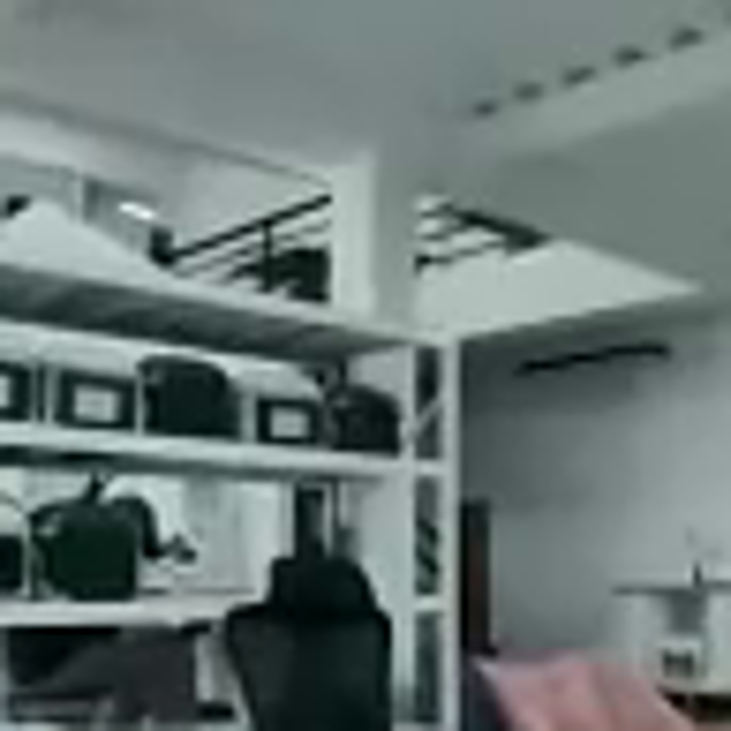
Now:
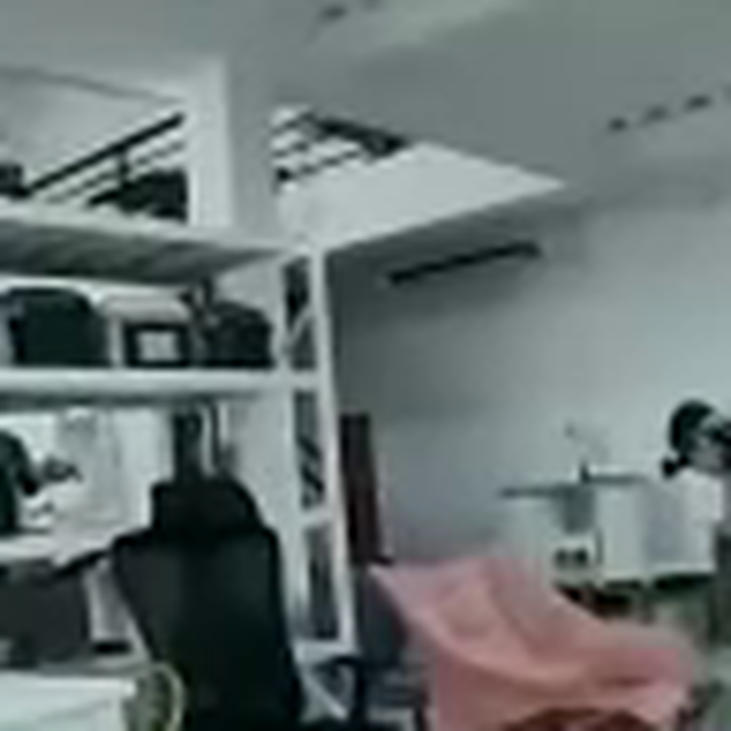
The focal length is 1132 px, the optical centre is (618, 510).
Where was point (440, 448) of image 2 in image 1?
[557, 541]
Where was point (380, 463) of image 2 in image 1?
[496, 552]
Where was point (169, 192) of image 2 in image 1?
[312, 269]
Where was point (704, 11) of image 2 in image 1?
out of view
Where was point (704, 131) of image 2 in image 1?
out of view
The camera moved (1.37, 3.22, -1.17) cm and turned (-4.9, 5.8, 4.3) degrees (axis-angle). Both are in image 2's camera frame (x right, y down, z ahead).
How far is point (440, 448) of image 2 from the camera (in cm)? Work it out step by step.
Match in image 1: (557, 541)
Lens distortion: small
Corrected for the turn = (557, 541) rotated by (4.9, -5.8, -4.3) degrees = (440, 453)
Disparity in y = 453 − 448 = 5 px, too small to triangulate
Depth by eye ≈ 546.3 cm
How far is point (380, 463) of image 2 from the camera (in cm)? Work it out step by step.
Match in image 1: (496, 552)
Lens distortion: small
Corrected for the turn = (496, 552) rotated by (4.9, -5.8, -4.3) degrees = (378, 469)
Disparity in y = 469 − 463 = 6 px, too small to triangulate
Depth by eye ≈ 559.9 cm
